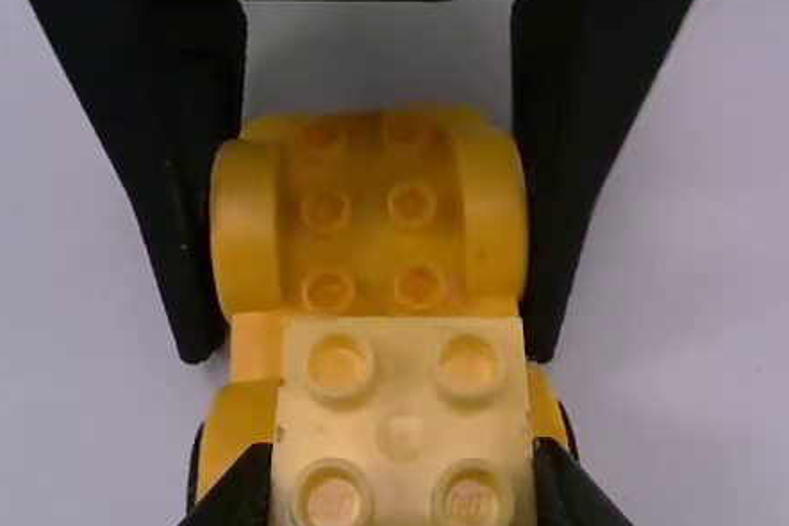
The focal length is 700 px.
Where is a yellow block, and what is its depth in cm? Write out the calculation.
Pixel: (404, 517)
Edge pixels: (274, 480), (532, 480)
Size in the image = 532 − 274 = 258 px
Actual size ≈ 3.1 cm
Distance = focal length × actual size ÷ size in the image = 700 × 3.1 ÷ 258 = 8.4 cm
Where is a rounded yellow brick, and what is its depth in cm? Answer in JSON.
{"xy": [332, 496], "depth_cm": 8.3}
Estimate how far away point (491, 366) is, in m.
0.09
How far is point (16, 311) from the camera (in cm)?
14.7
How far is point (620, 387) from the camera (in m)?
0.14
